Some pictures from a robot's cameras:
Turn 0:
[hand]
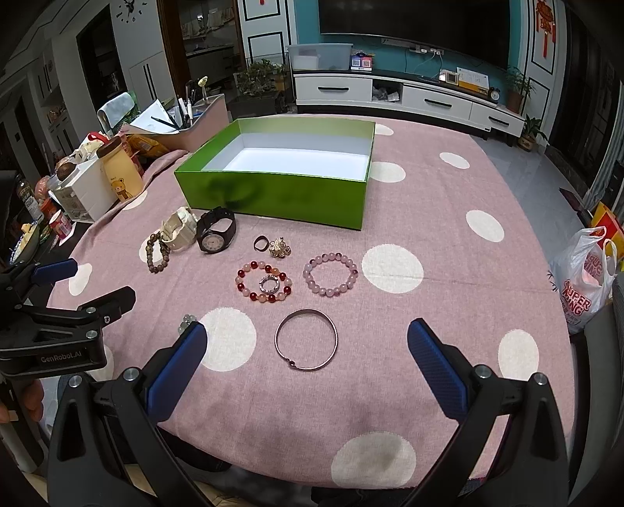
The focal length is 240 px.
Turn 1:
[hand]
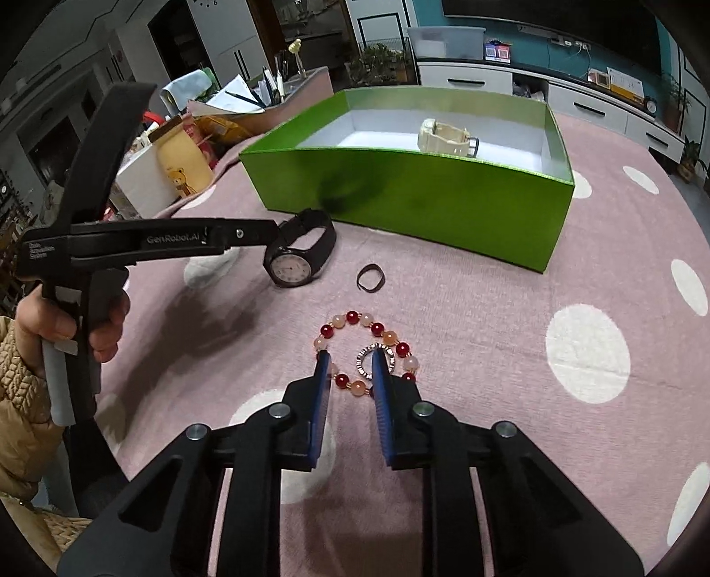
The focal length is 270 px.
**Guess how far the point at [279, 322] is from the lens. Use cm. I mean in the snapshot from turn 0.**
About 23.1 centimeters.

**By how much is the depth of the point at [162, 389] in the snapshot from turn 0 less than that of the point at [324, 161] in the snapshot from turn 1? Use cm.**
12.4 centimeters.

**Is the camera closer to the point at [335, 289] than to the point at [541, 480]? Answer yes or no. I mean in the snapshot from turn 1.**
No.

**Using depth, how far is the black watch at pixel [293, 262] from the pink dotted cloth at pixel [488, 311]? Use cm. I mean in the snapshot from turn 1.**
About 13.5 centimeters.

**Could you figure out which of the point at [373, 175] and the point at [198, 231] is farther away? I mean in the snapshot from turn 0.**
The point at [373, 175].

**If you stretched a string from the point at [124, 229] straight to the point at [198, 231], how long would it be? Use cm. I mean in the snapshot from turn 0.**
About 20.4 centimeters.

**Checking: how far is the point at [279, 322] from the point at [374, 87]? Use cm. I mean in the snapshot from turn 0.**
About 196.0 centimeters.

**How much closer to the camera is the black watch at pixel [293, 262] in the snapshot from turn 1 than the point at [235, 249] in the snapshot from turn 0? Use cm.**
10.7 centimeters.

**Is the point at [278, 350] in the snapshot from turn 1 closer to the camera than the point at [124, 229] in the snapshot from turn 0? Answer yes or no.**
Yes.

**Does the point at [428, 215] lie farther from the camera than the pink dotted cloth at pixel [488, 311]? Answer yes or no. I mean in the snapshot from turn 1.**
Yes.

